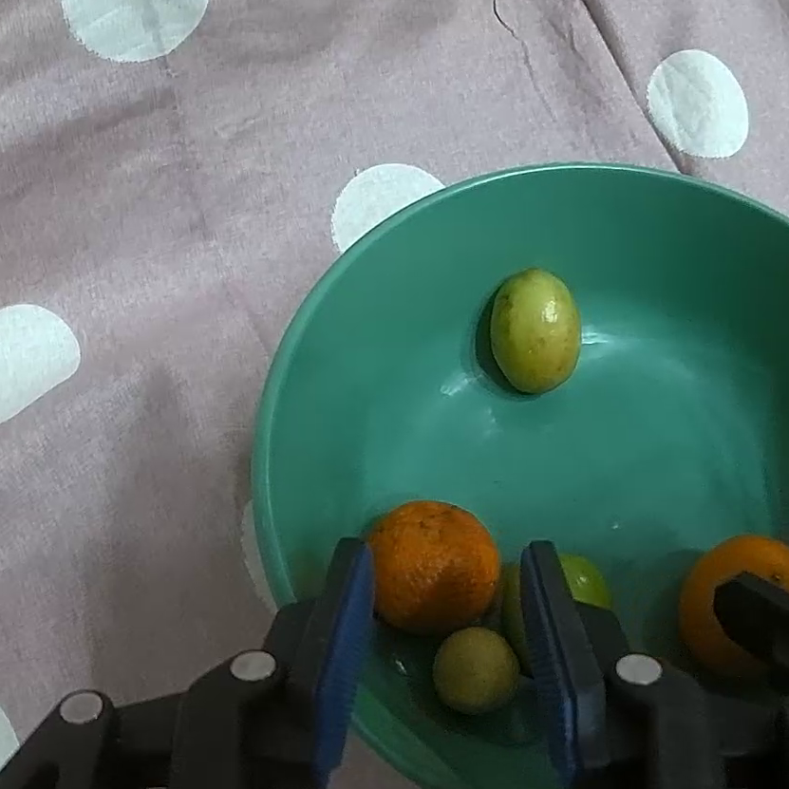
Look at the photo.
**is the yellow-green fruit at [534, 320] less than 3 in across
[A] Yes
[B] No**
[A] Yes

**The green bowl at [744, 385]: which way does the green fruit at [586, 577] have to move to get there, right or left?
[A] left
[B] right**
[B] right

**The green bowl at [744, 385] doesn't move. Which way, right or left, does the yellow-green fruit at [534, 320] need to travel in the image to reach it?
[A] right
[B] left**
[A] right

